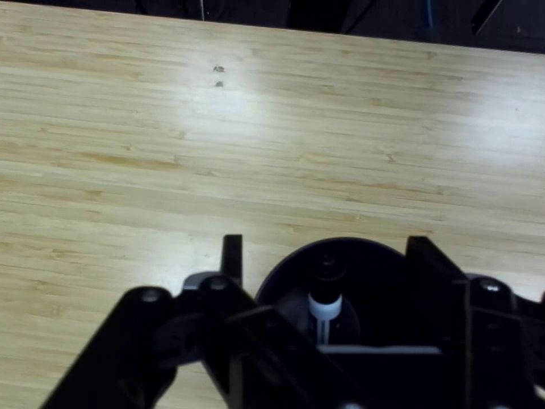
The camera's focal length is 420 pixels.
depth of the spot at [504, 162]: 333 mm
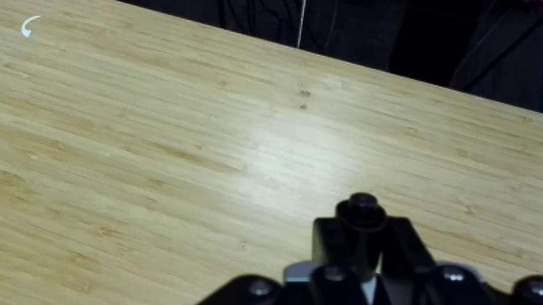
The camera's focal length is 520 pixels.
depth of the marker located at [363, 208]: 162 mm
